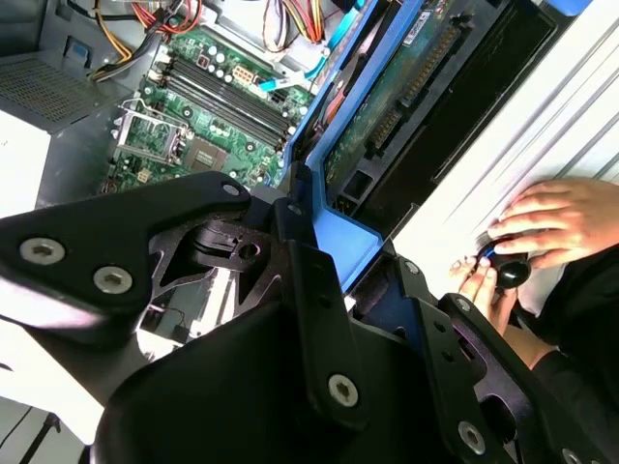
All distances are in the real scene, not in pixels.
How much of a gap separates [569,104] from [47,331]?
502mm

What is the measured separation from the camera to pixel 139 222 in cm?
8.2

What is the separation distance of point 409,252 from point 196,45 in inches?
13.88

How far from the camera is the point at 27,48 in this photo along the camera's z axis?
14.54 inches

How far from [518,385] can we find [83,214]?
0.357 feet

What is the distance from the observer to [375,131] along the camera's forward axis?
13.4cm

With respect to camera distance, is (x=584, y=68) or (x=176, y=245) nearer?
(x=176, y=245)

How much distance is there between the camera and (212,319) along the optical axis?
0.429 m

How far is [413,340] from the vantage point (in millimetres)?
95

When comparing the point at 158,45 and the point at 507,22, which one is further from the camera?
the point at 158,45

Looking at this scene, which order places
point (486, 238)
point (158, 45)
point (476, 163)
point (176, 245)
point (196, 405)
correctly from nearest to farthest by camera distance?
point (196, 405)
point (176, 245)
point (158, 45)
point (476, 163)
point (486, 238)

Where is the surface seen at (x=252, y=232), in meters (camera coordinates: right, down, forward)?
(-0.016, 0.001, 0.108)

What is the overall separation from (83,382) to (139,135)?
0.408 m

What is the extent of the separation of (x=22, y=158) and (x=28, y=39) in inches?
6.39

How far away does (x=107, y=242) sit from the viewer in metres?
0.073

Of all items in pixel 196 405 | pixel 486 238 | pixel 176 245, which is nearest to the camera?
pixel 196 405

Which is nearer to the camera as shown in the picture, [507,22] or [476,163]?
[507,22]

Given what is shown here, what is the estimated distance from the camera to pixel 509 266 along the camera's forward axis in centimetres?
46.5

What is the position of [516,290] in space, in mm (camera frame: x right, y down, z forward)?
(266, 77, 484)

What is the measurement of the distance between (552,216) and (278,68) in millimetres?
346

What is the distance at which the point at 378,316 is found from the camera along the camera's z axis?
12.1 cm

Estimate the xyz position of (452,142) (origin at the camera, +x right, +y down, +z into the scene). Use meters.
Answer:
(0.048, -0.029, 0.128)

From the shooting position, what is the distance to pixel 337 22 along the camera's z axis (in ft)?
1.206
